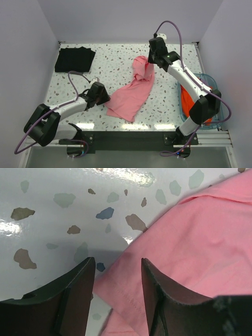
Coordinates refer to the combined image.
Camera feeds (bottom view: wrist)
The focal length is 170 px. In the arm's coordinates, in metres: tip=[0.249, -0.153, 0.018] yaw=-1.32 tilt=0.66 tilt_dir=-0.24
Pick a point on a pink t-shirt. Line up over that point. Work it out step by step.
Pink t-shirt: pixel (211, 236)
Where the gripper would land: (113, 256)
Error right in the picture ≈ 0.110 m
Error up in the picture ≈ 0.010 m
Picture right, in the arm's axes = (cos(yaw), sin(yaw)) = (cos(-1.32), sin(-1.32)) = (0.248, -0.969)
Picture up, in the arm's axes = (-sin(yaw), cos(yaw)) = (0.969, 0.248)
Move = error right * picture right + error up * picture up = 0.110 * (0.248, -0.969) + 0.010 * (0.969, 0.248) = (0.037, -0.104) m
Goal = tip + move = (0.249, -0.153) + (0.037, -0.104) = (0.286, -0.257) m
Length of the move = sqrt(0.037^2 + (-0.104)^2) = 0.110 m
Lined up before the move (within 0.02 m)? 0.110 >= 0.02, so no
